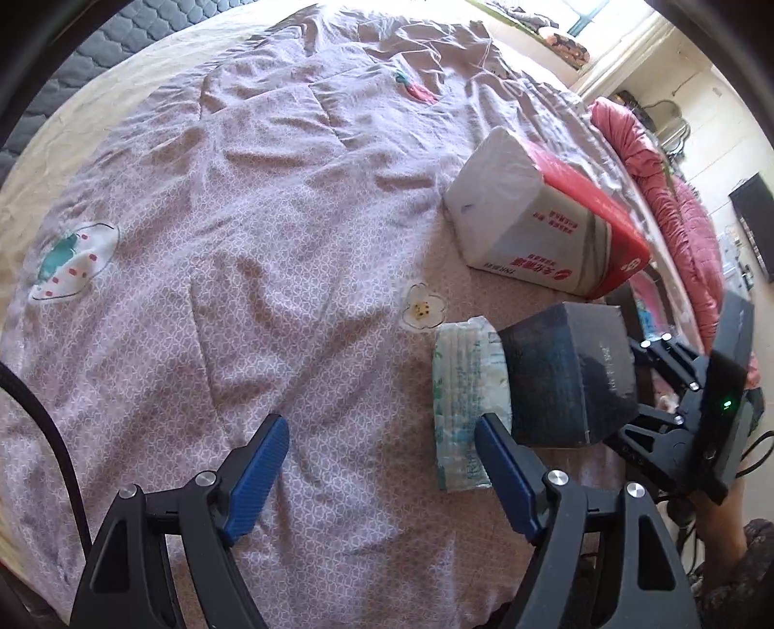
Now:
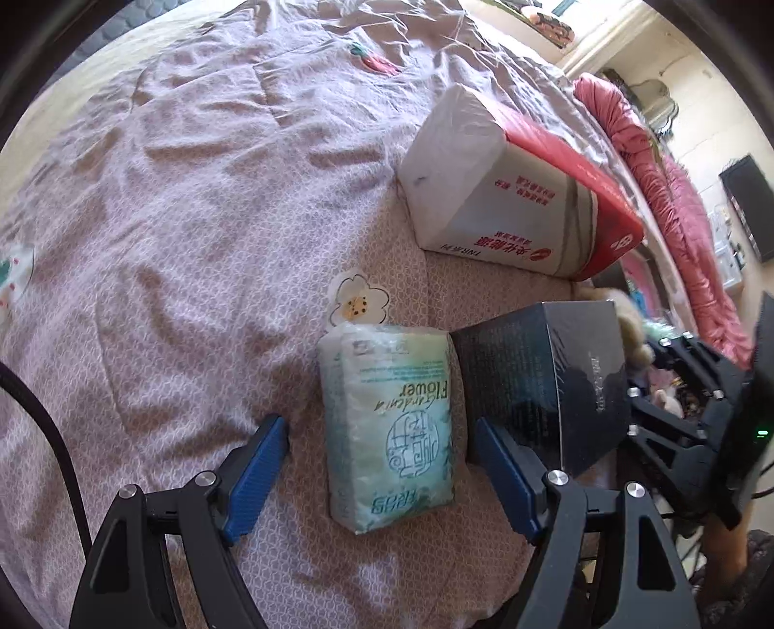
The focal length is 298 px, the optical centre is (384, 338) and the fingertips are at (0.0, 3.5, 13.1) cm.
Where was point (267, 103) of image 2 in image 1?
[331, 124]
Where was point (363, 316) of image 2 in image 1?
[427, 317]
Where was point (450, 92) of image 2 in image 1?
[494, 134]
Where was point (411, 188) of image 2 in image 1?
[459, 213]
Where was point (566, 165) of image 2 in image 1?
[588, 201]
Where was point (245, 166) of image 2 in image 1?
[324, 181]
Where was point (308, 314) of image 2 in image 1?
[391, 305]
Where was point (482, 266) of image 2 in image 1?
[515, 283]
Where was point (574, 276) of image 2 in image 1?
[589, 294]
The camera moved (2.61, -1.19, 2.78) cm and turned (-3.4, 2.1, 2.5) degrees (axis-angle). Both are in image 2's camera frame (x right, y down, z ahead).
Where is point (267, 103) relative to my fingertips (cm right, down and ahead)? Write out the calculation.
In image 1: (331, 124)
Lens distortion: too large to triangulate
Depth ≈ 14.9 cm
Right of the camera ≈ -8.2 cm
Down from the camera ≈ -16.7 cm
From the fingertips = (right, down, depth) - fingertips = (-8.2, -16.7, 14.9) - (0.0, 3.5, 13.1) = (-8.2, -20.2, 1.8) cm
Between the fingers? no
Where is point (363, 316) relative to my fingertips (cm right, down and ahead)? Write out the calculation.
In image 1: (427, 317)
Lens distortion: small
With the camera's turn undone = (427, 317) rotated by (3.4, -2.1, -2.5) degrees = (415, 298)
Shift in x = 415 - 363 = 52 px
Pixels from centre = 415 - 384 = 31 px
Depth = (focal length · move right - pixels from centre · move ahead) / shift = (298 · 2.61 - 31 · 2.78) / 52 = (777.78 - 86.18) / 52 = 691.6 / 52 = 13.3 cm
Right of the camera = (x - centre x) · depth / focal length = (363 - 384) · 13.3 / 298 = -0.9 cm
Down from the camera = (y - centre y) · depth / focal length = (316 - 338) · 13.3 / 298 = -1.0 cm
From the fingertips = (right, down, depth) - fingertips = (-0.9, -1.0, 13.3) - (0.0, 3.5, 13.1) = (-0.9, -4.5, 0.2) cm
Between the fingers? no
